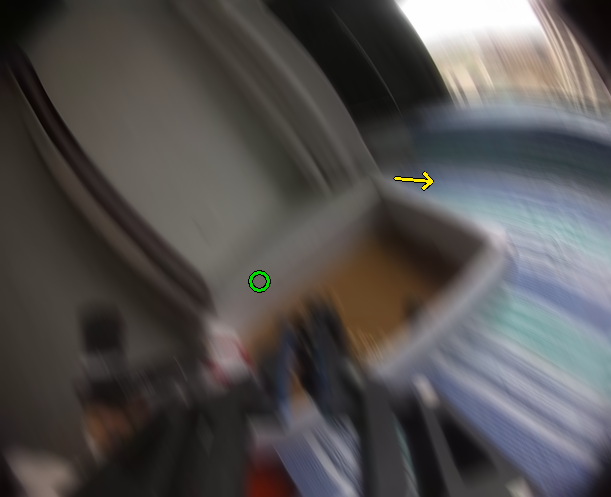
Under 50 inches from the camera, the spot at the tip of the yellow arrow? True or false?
True.
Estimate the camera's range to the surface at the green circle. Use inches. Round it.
19 inches.
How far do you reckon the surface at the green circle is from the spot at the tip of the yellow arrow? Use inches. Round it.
19 inches.
